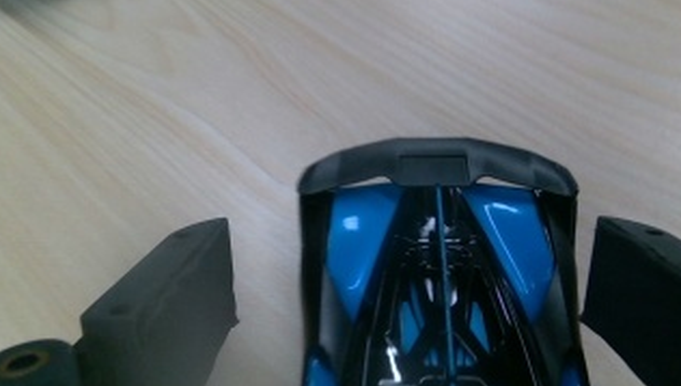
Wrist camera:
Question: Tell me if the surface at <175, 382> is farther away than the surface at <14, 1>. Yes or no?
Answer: No

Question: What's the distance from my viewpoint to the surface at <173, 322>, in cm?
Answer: 7.0cm

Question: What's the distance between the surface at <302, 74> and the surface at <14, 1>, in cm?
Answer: 14.0cm

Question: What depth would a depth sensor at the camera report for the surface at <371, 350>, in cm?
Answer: 8.3cm

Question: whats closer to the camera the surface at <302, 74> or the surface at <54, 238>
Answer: The surface at <54, 238>

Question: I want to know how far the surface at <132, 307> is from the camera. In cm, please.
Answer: 6.3cm

